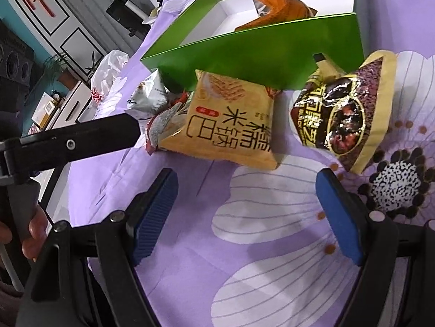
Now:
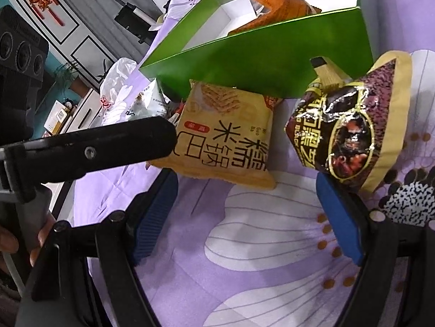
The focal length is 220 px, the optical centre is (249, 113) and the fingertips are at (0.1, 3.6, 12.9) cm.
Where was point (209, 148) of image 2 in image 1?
[220, 130]
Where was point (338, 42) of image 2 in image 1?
[334, 41]
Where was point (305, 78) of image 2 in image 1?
[303, 72]
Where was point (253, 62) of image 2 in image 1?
[256, 56]
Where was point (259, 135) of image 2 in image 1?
[263, 120]
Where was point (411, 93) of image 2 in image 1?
[396, 86]
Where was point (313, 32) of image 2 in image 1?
[312, 32]
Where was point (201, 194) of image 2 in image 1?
[206, 176]
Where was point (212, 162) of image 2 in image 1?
[222, 143]
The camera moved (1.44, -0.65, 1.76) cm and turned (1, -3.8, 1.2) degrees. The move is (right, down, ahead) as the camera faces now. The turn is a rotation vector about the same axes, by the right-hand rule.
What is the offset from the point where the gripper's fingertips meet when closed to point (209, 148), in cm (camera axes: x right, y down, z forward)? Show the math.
In image 1: (220, 130)
Lens distortion: small
Without the rotation = (220, 130) rotated by (-1, 3.8, -1.2) degrees = (235, 134)
Disparity in x = 235 - 209 = 26 px
Pixels from centre = 235 - 249 = -14 px
Depth = (focal length * move right - pixels from centre * move ahead) / disparity = (220 * 1.44 - (-14) * 1.76) / 26 = (316.8 - (-24.64)) / 26 = 341.44 / 26 = 13.1 cm
Right of the camera = (x - centre x) * depth / focal length = (209 - 249) * 13.1 / 220 = -2.4 cm
Down from the camera = (y - centre y) * depth / focal length = (148 - 113) * 13.1 / 220 = 2.1 cm
From the fingertips = (right, down, depth) - fingertips = (-2.4, 2.1, 13.1) - (0.1, 3.6, 12.9) = (-2.5, -1.5, 0.2) cm
Between the fingers? maybe
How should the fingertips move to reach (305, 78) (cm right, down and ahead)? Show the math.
In image 1: (303, 72)
Lens distortion: small
Without the rotation = (303, 72) rotated by (-1, 3.8, -1.2) degrees = (318, 74)
Disparity in x = 318 - 305 = 13 px
Pixels from centre = 318 - 249 = 69 px
Depth = (focal length * move right - pixels from centre * move ahead) / disparity = (220 * 1.44 - 69 * 1.76) / 13 = (316.8 - 121.44) / 13 = 195.36 / 13 = 15.0 cm
Right of the camera = (x - centre x) * depth / focal length = (305 - 249) * 15.0 / 220 = 3.8 cm
Down from the camera = (y - centre y) * depth / focal length = (78 - 113) * 15.0 / 220 = -2.4 cm
From the fingertips = (right, down, depth) - fingertips = (3.8, -2.4, 15.0) - (0.1, 3.6, 12.9) = (3.7, -6.0, 2.1) cm
Between the fingers? no
